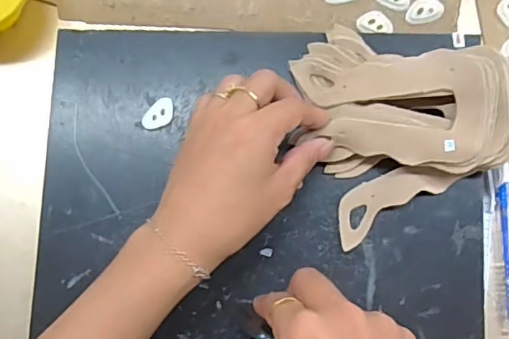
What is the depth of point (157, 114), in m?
0.360
